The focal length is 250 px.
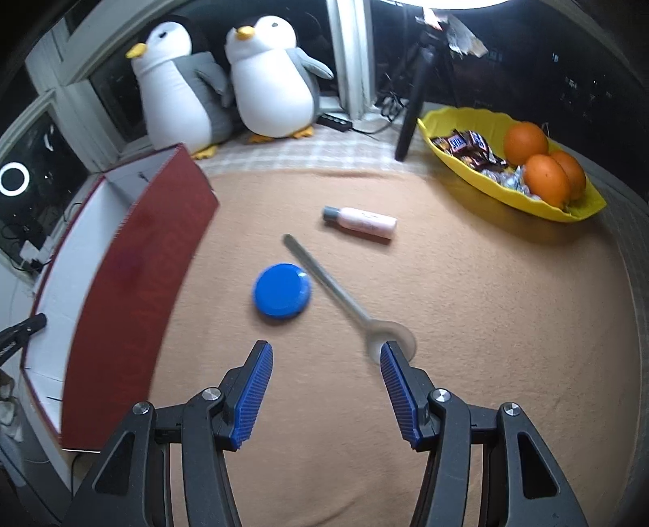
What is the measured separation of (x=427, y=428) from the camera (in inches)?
2.54

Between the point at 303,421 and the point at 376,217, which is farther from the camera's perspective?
the point at 376,217

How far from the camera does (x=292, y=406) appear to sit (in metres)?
0.176

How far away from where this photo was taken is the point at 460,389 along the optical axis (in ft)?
0.538

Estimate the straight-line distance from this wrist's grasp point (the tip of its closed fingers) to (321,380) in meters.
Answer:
0.068

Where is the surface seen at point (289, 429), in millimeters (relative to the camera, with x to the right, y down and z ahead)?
(-28, 114, 168)

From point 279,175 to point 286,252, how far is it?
125 mm

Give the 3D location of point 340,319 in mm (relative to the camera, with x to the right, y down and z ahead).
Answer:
(12, 31, 205)

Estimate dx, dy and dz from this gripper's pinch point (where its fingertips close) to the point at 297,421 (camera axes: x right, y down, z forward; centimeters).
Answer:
(-2.3, 7.1, 4.1)

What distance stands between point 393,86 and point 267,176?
0.217 meters

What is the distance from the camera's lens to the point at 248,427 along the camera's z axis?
0.245 feet

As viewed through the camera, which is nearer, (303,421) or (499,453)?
(499,453)

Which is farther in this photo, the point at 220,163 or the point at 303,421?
the point at 220,163

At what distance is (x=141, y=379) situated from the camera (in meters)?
0.180

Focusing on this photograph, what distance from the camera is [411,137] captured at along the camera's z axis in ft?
0.870

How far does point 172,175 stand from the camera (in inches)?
7.80

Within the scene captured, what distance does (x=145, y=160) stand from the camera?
21.6 cm

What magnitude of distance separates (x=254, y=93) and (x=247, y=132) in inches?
4.85

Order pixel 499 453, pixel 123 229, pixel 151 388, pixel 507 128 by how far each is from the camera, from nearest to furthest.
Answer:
1. pixel 499 453
2. pixel 123 229
3. pixel 151 388
4. pixel 507 128

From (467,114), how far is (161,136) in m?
0.494

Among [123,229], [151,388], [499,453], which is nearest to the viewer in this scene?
[499,453]

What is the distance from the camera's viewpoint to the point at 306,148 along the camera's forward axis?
324 millimetres

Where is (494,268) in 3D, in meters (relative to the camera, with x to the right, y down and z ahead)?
(0.165, -0.013, 0.205)

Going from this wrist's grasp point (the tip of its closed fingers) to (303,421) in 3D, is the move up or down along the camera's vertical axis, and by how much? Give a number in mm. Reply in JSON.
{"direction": "down", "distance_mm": 71}

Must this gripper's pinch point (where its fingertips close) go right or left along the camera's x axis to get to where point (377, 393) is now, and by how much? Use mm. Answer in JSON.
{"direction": "right", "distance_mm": 38}

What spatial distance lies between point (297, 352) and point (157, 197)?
0.625 ft

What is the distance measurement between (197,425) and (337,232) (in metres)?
0.213
